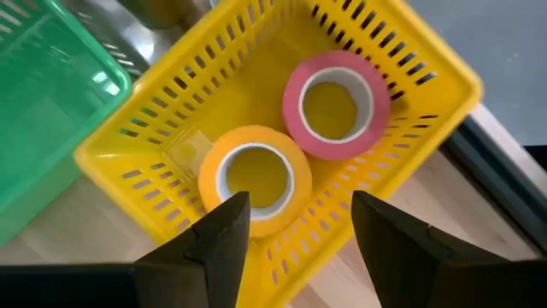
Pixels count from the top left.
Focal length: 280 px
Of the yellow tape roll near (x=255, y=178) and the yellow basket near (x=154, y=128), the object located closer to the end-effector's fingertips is the yellow tape roll.
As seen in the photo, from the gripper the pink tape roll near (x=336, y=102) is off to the right.
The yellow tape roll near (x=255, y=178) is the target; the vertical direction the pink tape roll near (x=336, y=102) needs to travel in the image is down.
